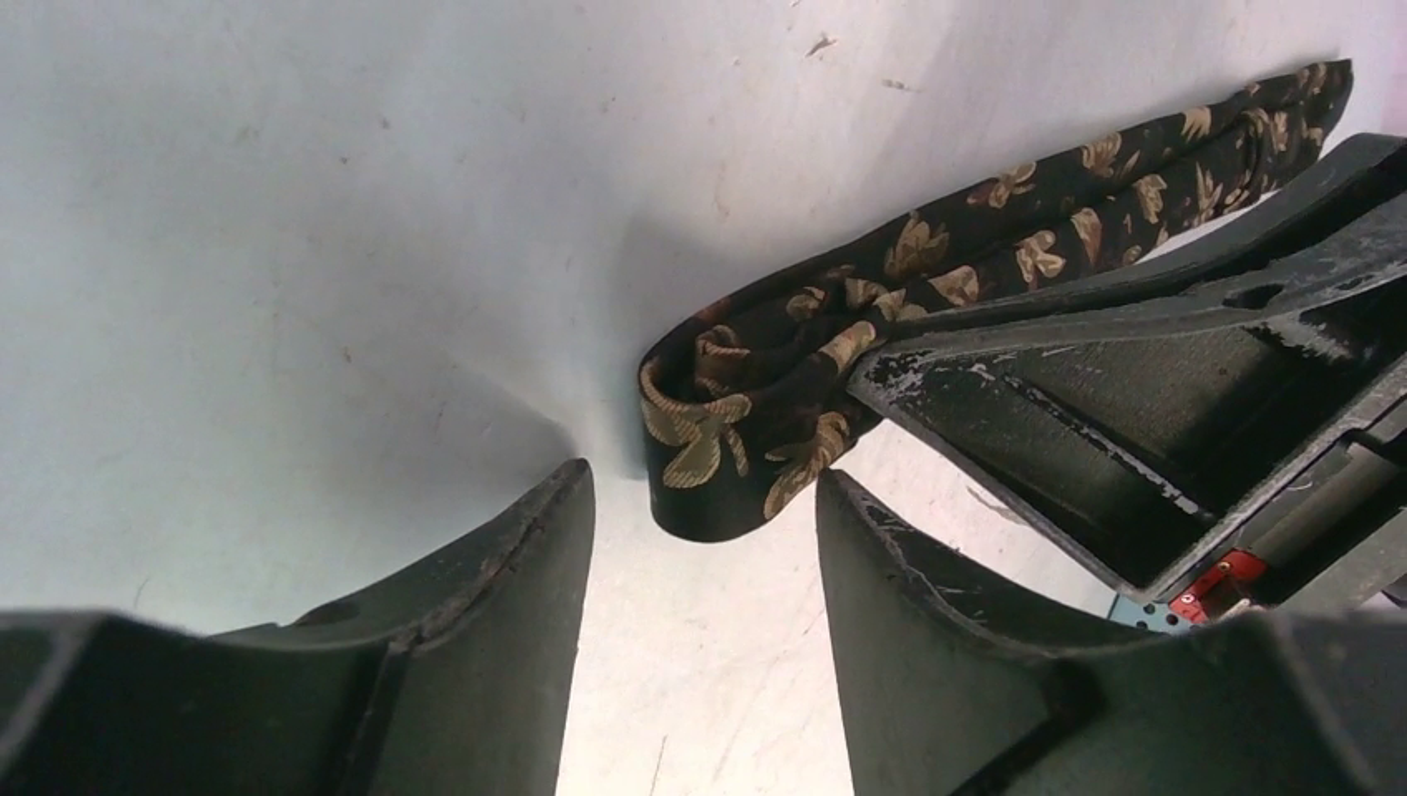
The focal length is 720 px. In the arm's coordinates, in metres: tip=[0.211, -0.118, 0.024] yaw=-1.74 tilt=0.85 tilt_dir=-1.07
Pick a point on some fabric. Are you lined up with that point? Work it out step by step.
Fabric: at (754, 422)
Spot straight below the gripper: (696, 484)
Error right in the picture ≈ 0.007 m
Error up in the picture ≈ 0.015 m
Picture right, in the arm's axes = (cos(yaw), sin(yaw)) = (cos(-1.74), sin(-1.74)) = (-0.168, -0.986)
Picture up, in the arm's axes = (-sin(yaw), cos(yaw)) = (0.986, -0.168)
Move = error right · picture right + error up · picture up = 0.007 · (-0.168, -0.986) + 0.015 · (0.986, -0.168) = (0.014, -0.009) m
New position = tip + move = (0.211, -0.118) + (0.014, -0.009) = (0.225, -0.127) m
Length of the move = √(0.014² + (-0.009)²) = 0.017 m
Lined up (within 0.02 m)? 0.017 < 0.02, so yes
